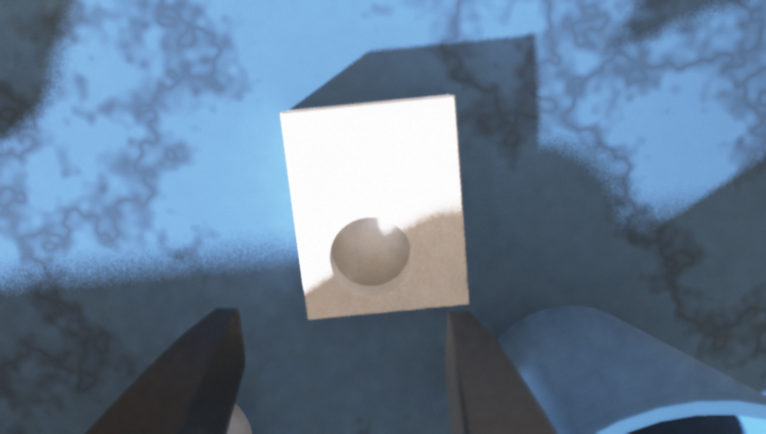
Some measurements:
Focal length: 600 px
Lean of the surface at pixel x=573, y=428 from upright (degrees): 9
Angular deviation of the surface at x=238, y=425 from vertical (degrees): 10
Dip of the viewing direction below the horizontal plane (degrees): 77
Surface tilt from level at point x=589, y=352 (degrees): 81
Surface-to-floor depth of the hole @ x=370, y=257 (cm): 1
